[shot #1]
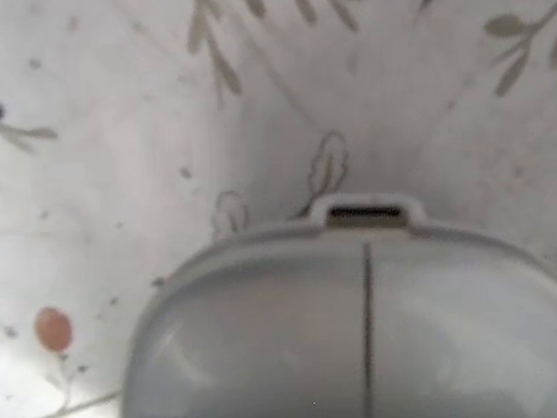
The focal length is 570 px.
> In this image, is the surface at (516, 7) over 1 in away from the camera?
Yes
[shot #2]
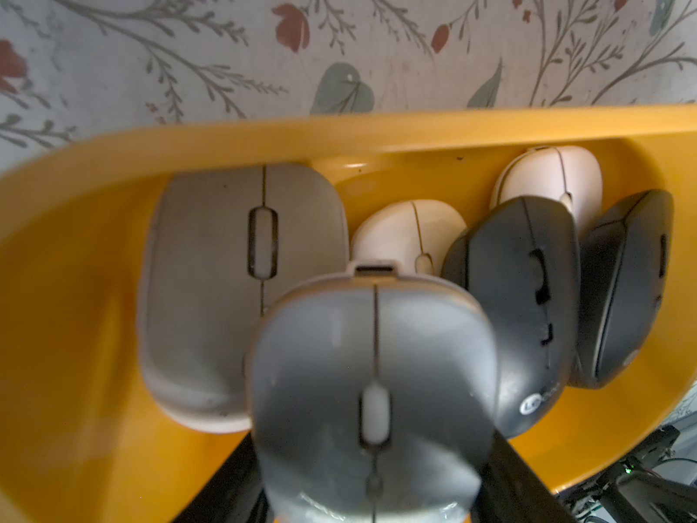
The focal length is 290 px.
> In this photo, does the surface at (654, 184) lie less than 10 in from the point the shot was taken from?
Yes
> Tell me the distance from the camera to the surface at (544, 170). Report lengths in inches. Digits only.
4.4
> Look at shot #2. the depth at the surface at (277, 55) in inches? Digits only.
3.7
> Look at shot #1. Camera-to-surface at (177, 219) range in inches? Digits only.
3.2
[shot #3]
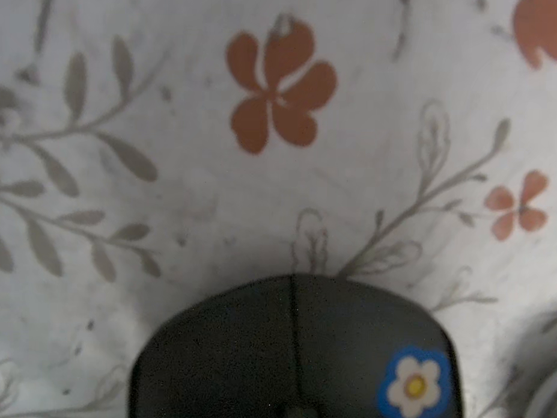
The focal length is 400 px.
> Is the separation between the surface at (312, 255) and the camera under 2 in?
No
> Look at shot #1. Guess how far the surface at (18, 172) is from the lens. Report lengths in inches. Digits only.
3.2
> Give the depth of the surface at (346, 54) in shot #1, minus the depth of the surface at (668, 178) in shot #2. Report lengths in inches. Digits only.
-1.9
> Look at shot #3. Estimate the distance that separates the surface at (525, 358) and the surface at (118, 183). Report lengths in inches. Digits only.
3.4
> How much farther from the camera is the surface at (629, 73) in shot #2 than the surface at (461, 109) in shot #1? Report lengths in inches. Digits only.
2.2
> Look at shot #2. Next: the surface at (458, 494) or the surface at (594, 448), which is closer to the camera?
surface at (458, 494)
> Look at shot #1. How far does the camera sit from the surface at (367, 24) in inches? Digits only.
2.7
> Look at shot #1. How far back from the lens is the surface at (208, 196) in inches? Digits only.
3.1
